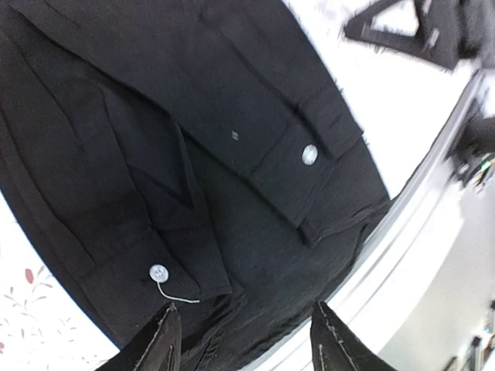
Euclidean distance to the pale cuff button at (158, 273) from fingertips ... 3.1 inches
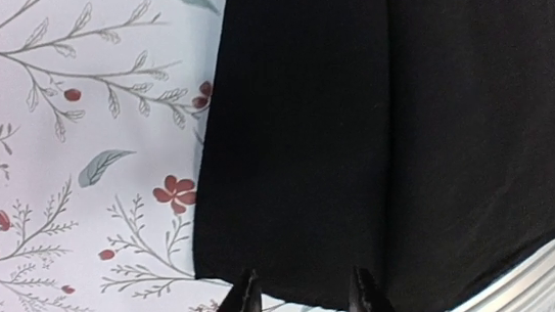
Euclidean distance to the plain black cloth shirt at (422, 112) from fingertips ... 4.2 inches
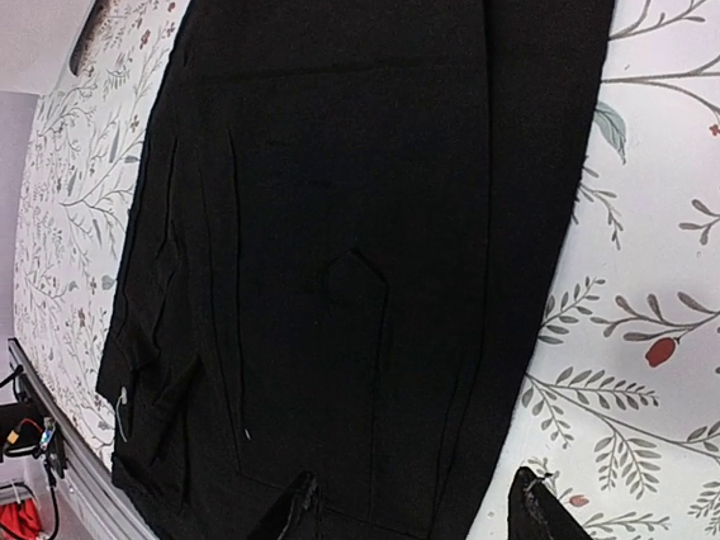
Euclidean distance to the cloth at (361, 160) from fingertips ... 4.7 inches
